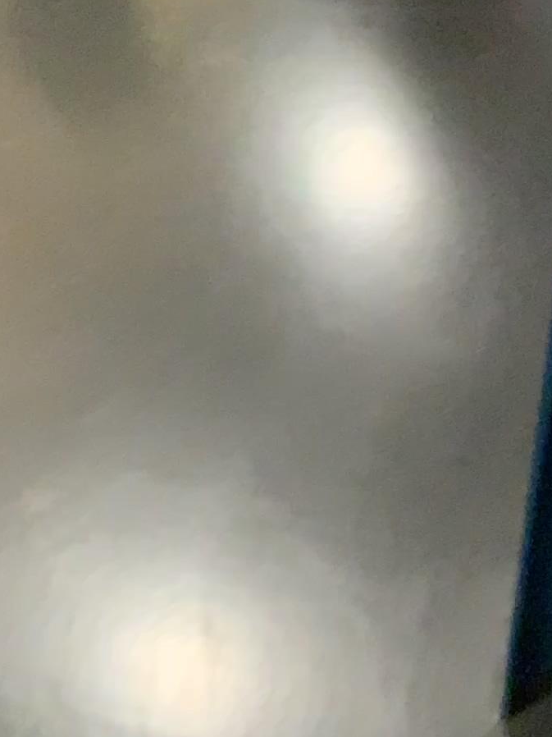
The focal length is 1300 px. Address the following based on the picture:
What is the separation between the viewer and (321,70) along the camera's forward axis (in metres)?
2.39

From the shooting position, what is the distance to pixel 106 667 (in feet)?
4.91

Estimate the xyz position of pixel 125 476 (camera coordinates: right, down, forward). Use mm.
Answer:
(-199, 142, 1704)

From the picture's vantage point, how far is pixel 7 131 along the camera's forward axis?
2.31 metres

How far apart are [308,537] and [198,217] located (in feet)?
2.23

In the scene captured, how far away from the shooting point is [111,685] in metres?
1.48

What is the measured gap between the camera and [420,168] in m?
2.16

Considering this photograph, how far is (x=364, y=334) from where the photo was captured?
1881 millimetres

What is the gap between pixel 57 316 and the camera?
6.37ft

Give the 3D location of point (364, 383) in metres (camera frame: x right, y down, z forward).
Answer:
(0.12, 0.02, 1.81)

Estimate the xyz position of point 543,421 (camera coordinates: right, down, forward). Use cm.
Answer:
(23, 5, 116)

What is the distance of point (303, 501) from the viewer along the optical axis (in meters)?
1.66

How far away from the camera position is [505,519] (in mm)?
1634
